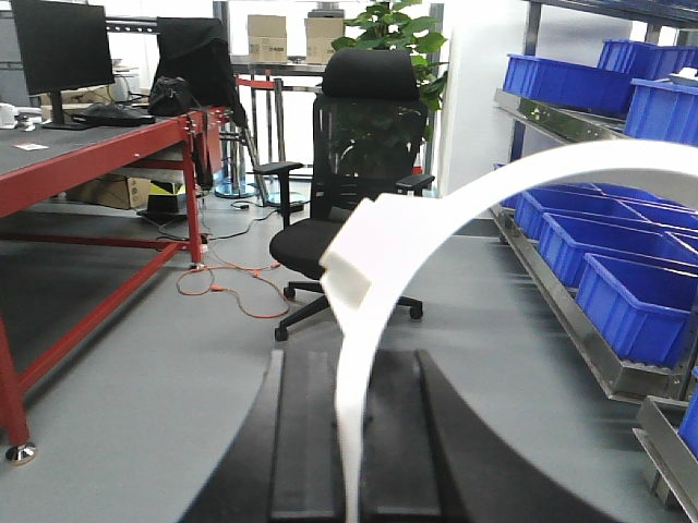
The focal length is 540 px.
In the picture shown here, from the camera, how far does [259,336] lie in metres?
2.18

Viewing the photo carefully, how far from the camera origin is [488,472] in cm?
7.1

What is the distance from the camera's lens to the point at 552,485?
0.07m

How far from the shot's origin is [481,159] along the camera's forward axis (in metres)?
3.10

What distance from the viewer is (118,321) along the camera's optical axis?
2259mm

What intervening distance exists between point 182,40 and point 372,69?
106.8cm

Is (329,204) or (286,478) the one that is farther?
(329,204)

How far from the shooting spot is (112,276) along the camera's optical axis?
2651mm

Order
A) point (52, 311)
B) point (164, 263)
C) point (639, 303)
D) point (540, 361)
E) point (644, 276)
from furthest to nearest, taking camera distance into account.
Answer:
point (164, 263), point (52, 311), point (540, 361), point (644, 276), point (639, 303)

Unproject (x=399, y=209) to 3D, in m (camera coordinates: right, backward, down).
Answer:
(0.010, -0.112, -0.007)

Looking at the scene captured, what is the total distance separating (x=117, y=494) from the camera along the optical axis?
1438 mm

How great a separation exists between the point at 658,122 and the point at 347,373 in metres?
1.55

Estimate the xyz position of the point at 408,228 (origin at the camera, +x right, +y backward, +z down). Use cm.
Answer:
(1.1, -10.4, -0.3)

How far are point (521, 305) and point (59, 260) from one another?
2.31 meters

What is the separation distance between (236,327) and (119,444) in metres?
0.71

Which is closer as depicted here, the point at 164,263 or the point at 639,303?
the point at 639,303

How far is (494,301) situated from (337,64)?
1264 mm

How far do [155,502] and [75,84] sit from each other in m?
1.58

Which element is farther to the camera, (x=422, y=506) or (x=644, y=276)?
(x=644, y=276)

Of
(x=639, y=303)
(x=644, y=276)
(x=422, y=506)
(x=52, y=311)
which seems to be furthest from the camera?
(x=52, y=311)

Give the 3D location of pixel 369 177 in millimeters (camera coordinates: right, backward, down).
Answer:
(83, -2287, -282)

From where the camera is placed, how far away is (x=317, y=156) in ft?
7.53

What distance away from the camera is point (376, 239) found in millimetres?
109
